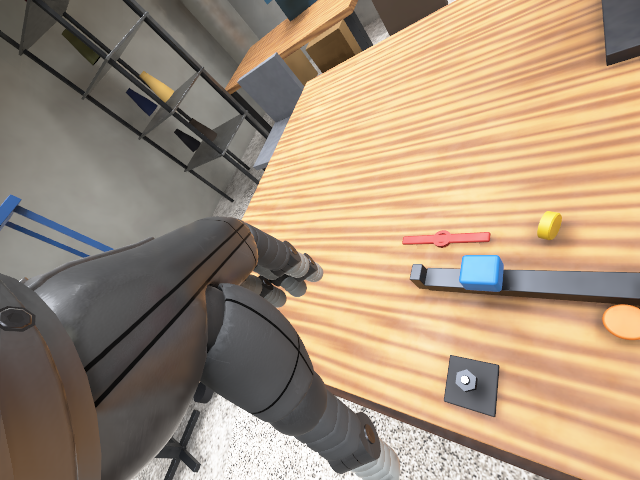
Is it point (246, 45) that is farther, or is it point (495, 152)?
point (246, 45)

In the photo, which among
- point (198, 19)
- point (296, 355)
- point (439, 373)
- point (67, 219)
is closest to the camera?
point (296, 355)

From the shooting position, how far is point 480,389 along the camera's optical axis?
0.444m

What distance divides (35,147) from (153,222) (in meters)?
1.013

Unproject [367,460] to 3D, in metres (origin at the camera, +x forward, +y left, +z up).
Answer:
(0.096, -0.015, -0.069)

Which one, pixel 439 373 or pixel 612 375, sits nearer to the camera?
pixel 612 375

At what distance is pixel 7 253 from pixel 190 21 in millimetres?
2868

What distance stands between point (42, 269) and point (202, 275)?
3.174 meters

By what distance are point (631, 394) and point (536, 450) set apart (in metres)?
0.126

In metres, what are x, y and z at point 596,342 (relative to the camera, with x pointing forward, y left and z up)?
(0.397, -0.357, -0.132)

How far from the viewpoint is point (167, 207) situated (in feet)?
10.233

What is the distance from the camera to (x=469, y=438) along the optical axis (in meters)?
0.470

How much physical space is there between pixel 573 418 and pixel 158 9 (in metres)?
4.238

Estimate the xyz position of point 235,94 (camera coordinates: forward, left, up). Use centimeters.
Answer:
(290.0, 79.5, 136.9)

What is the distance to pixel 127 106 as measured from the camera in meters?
2.890

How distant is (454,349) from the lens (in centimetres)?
49.8

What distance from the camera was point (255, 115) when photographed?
3.060m

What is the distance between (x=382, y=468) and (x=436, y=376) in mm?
450

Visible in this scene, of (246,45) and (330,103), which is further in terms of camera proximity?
(246,45)

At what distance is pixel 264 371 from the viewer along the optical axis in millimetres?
75

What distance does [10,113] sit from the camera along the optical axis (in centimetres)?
231.2

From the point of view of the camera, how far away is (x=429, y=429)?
1.666 feet

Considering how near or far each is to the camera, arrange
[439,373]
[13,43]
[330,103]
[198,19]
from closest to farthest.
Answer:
[439,373] → [330,103] → [13,43] → [198,19]
